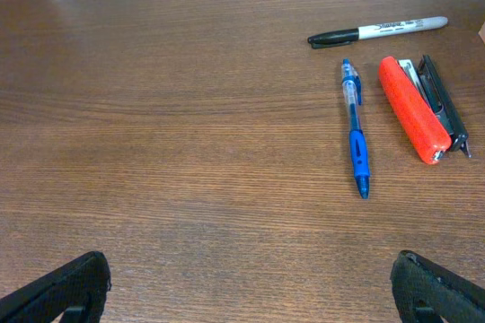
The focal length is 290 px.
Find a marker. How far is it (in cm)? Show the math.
Position in the image: (341, 37)
Endpoints: (310, 43), (447, 19)
Size in the image = √((447 - 310)² + (43 - 19)²) = 139 px
Real size ≈ 13.4 cm
Distance from the camera = focal length · real size / size in the image = 290 · 13.4 / 139 = 28.0 cm
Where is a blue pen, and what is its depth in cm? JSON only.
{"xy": [352, 82], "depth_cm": 25.9}
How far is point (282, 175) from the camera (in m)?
0.23
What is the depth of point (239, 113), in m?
0.27
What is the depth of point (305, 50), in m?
0.31
